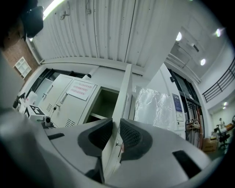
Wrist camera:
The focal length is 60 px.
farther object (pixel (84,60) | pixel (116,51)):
Pixel (84,60).
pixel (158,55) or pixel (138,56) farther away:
Pixel (138,56).
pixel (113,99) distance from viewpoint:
23.6 in.
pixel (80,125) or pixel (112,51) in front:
Pixel (80,125).
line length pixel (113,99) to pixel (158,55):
41.2 in.
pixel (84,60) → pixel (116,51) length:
36.8 in.
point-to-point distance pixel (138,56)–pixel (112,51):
24.1 in.
